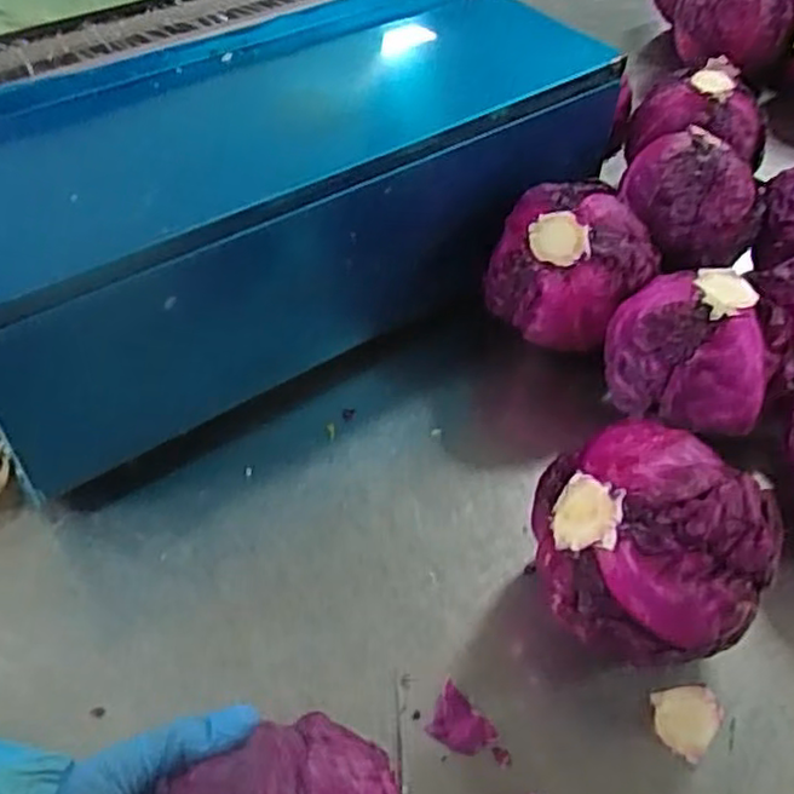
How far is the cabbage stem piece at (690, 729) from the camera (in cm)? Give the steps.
Opposite edges: (690, 685), (690, 763)
Real size ≈ 4.2 cm
Apparent size = 763 - 685 = 78 px
Focal length ≈ 820 px
Distance = focal length × real size / apparent size = 820 × 4.2 / 78 = 44.2 cm
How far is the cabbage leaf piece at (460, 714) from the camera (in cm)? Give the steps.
Opposite edges: (442, 688), (494, 744)
Real size ≈ 4.1 cm
Apparent size = √((494 - 442)² + (744 - 688)²) = 76 px
Distance = focal length × real size / apparent size = 820 × 4.1 / 76 = 44.2 cm
